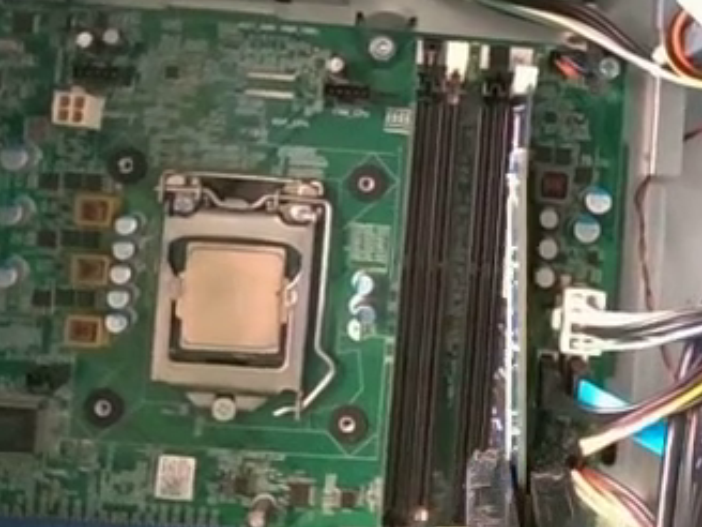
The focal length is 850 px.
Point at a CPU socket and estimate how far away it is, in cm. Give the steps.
Location: (245, 238)
Opposite edges: (238, 394), (246, 178)
Span in pixels = sqrt((246 - 238)^2 + (394 - 178)^2) = 216 px
True span ≈ 6.6 cm
Distance = focal length * true span / span in pixels = 850 * 6.6 / 216 = 26.0 cm
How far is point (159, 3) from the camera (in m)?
0.277
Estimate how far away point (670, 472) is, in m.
0.223
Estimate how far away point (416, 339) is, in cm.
26.2
